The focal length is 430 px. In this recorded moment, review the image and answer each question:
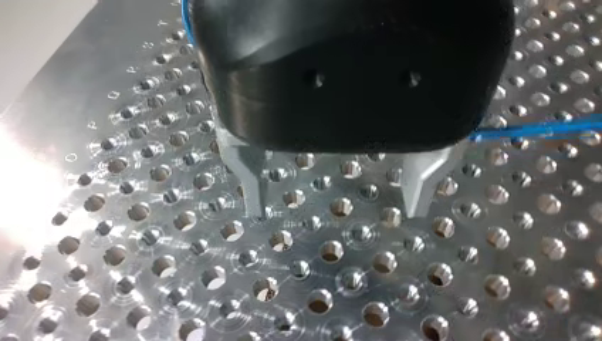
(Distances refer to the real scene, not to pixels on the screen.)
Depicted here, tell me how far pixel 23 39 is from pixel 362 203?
0.218m

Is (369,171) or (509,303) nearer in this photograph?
(509,303)

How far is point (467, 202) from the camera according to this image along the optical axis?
0.175 m

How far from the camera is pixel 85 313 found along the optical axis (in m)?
0.154

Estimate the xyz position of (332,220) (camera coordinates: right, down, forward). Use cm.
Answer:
(1.1, 1.5, 17.2)

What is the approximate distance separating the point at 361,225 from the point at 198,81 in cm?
11.4

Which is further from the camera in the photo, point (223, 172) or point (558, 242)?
point (223, 172)

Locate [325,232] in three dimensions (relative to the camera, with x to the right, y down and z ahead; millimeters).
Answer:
(8, 19, 169)

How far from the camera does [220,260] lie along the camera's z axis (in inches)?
6.44

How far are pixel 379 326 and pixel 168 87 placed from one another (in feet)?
0.503

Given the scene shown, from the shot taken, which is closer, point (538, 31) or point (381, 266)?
point (381, 266)

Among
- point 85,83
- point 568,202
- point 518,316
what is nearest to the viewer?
point 518,316

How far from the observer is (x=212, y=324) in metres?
0.150

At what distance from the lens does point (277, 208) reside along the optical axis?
6.94 inches

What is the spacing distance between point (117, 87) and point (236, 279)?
12.5cm

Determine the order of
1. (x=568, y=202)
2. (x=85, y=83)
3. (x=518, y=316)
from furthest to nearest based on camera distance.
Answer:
(x=85, y=83), (x=568, y=202), (x=518, y=316)

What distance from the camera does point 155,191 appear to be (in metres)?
0.183

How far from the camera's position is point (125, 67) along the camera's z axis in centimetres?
22.8

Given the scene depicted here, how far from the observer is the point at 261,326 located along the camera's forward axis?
0.489 ft

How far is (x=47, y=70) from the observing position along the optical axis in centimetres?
22.8

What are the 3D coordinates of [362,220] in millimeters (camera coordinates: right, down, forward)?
(23, 15, 171)

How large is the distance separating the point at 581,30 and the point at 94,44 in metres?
0.266

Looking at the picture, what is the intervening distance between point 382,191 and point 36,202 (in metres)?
0.145
